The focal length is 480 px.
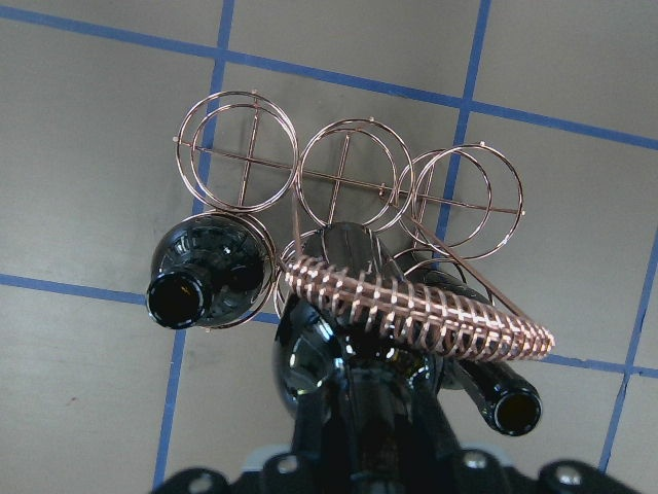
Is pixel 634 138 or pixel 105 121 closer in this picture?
pixel 105 121

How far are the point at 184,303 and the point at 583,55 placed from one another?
1.489ft

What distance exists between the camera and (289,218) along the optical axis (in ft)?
1.513

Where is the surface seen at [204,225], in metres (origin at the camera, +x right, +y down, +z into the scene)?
(-0.080, -0.011, 0.292)

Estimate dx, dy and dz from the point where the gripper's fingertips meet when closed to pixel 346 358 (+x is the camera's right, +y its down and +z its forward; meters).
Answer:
(-0.007, -0.020, 0.006)

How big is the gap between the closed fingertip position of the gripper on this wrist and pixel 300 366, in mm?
34

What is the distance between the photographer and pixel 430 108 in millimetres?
459

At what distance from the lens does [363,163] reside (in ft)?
1.510

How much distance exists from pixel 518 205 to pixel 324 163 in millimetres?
200

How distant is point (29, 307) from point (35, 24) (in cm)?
25.8

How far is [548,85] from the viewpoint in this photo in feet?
1.527

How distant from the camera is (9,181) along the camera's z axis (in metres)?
0.433

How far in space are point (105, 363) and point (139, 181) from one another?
18.1cm

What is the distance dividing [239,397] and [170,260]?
246mm

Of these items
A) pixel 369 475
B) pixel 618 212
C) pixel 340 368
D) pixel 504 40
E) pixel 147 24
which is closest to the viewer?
pixel 369 475

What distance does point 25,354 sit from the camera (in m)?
0.455

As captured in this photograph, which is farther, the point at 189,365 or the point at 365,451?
the point at 189,365

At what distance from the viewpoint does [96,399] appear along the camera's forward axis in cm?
46.8

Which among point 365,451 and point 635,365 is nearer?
point 365,451

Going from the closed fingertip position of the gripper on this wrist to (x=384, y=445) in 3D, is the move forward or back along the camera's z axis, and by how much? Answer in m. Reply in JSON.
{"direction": "back", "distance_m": 0.037}

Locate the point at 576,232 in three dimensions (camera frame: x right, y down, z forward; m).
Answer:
(0.248, -0.012, 0.489)

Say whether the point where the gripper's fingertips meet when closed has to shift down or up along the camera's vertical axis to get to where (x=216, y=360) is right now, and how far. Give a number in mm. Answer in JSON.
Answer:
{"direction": "down", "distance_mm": 56}

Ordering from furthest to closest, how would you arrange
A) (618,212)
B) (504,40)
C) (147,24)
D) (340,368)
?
1. (618,212)
2. (504,40)
3. (147,24)
4. (340,368)

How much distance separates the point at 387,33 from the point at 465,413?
0.393m

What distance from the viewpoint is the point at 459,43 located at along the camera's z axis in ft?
1.485

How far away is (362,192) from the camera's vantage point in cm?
46.4

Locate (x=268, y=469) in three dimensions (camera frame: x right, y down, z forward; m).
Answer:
(-0.015, 0.052, 0.110)
